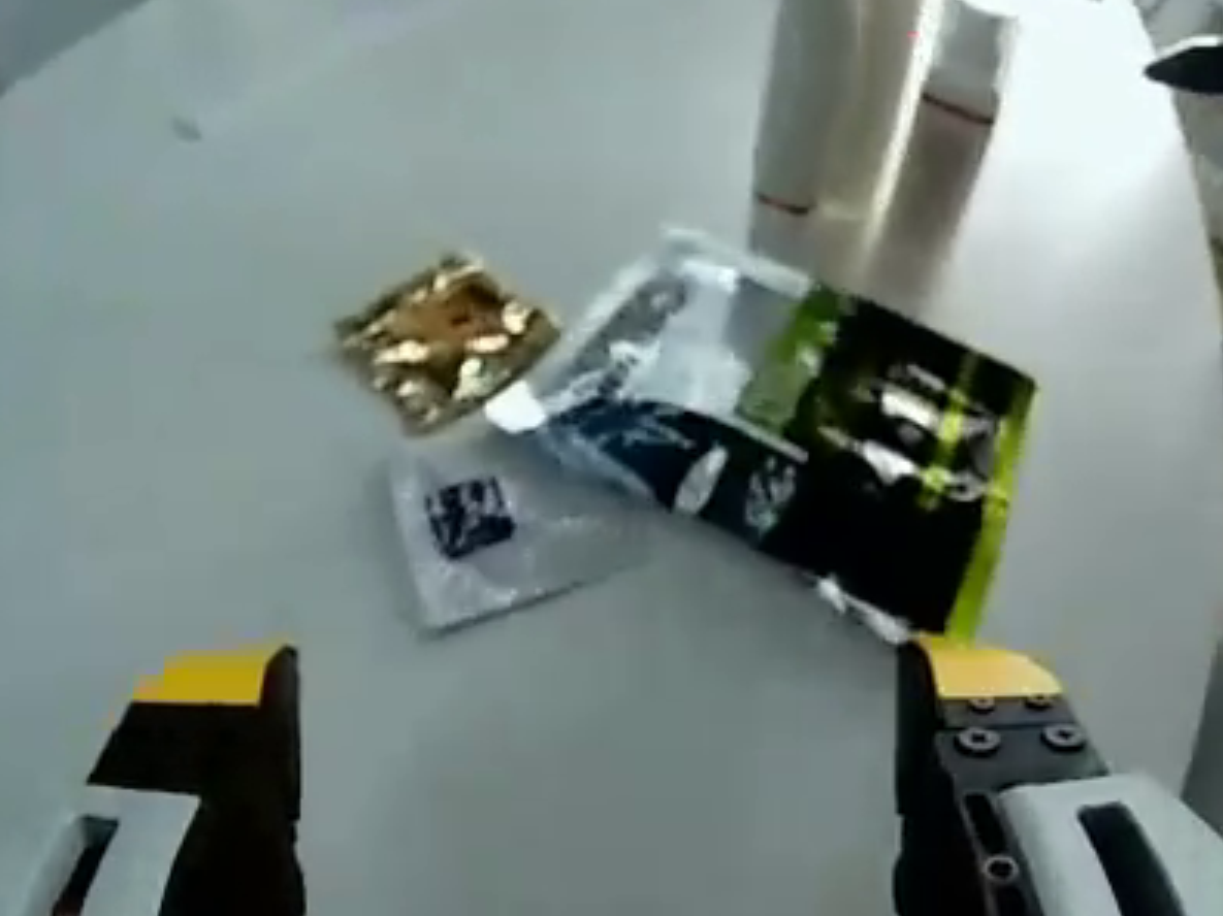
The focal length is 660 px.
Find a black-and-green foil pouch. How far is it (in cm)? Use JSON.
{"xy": [837, 440], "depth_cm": 18.8}
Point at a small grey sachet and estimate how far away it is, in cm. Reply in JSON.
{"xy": [496, 530], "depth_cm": 18.1}
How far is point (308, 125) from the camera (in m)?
0.343
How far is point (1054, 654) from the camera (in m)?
0.141
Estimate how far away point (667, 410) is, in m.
0.200
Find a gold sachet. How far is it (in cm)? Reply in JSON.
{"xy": [438, 335], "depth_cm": 22.9}
